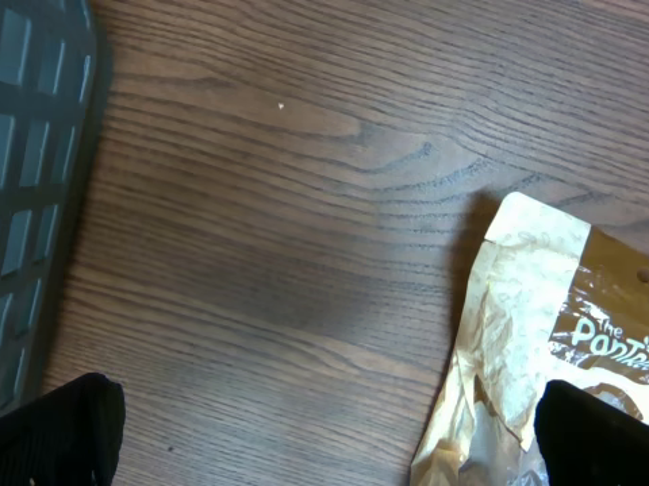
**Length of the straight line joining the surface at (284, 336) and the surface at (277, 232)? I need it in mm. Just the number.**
61

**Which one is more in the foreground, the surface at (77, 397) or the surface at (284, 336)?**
surface at (77, 397)

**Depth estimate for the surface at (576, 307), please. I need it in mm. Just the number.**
202

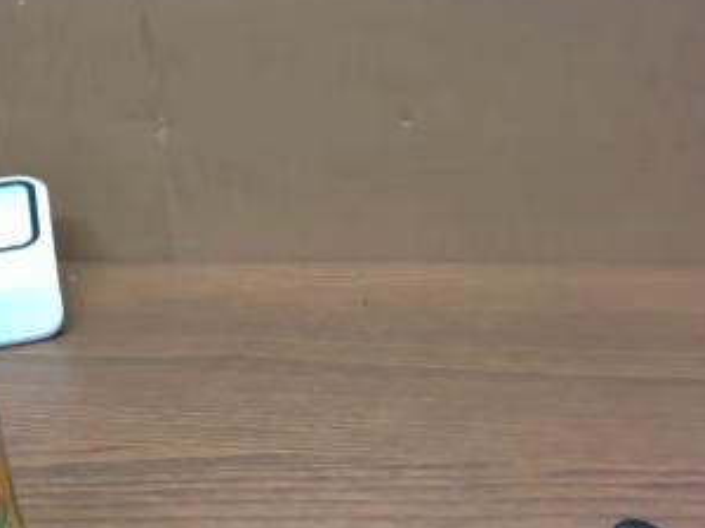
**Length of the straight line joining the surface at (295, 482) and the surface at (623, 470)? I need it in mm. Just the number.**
163

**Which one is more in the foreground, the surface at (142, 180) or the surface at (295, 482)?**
surface at (295, 482)

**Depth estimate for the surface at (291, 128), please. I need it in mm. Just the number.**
598

